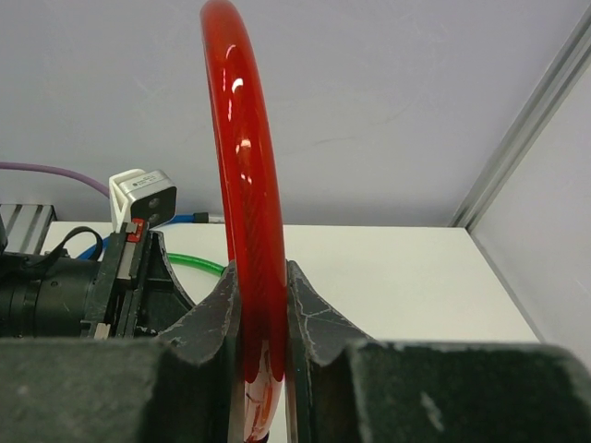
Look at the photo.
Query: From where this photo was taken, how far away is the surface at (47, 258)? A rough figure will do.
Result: 24 centimeters.
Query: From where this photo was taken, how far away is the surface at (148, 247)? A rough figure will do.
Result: 26 centimeters.
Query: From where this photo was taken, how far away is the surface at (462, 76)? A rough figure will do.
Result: 57 centimeters.
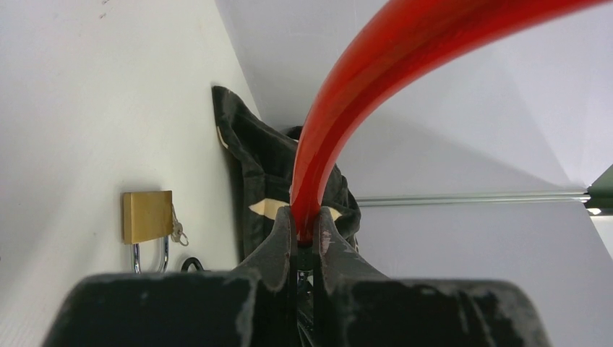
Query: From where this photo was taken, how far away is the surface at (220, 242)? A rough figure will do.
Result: 51 centimeters.
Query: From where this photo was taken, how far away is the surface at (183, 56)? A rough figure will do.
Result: 42 centimeters.
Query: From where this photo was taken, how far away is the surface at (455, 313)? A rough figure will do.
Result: 3 centimeters.
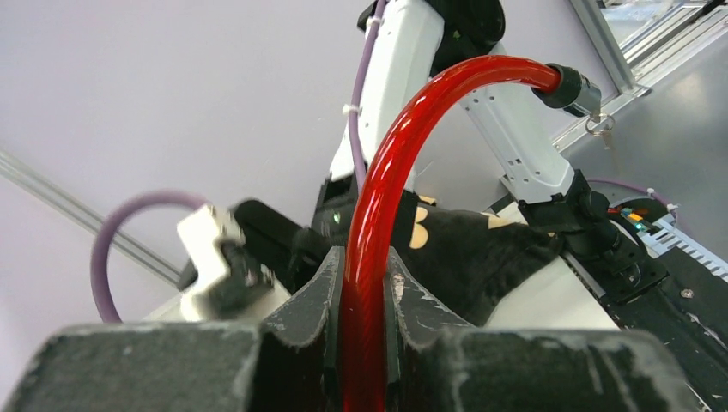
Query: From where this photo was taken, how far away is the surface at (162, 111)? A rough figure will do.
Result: 72 centimeters.
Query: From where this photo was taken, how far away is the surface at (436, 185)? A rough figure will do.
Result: 82 centimeters.
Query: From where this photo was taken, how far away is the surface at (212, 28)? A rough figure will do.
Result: 66 centimeters.
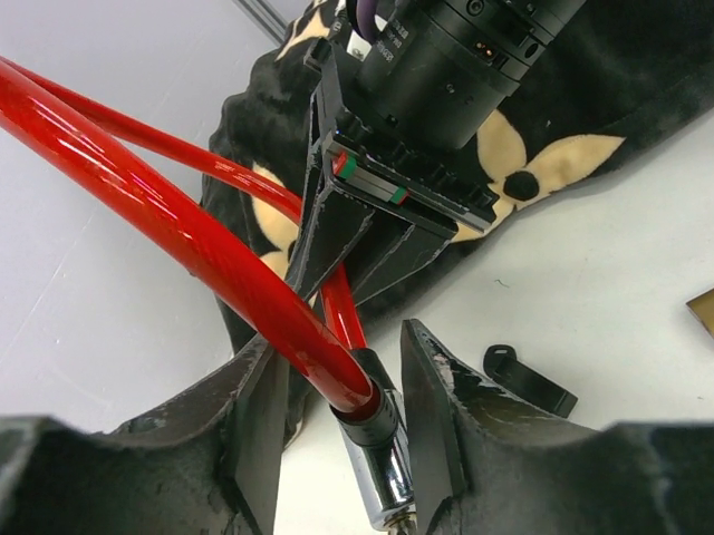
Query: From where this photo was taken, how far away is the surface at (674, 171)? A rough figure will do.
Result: 37 centimeters.
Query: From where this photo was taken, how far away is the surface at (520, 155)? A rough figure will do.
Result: 40 centimeters.
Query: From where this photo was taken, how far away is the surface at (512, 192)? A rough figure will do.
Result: 42 centimeters.
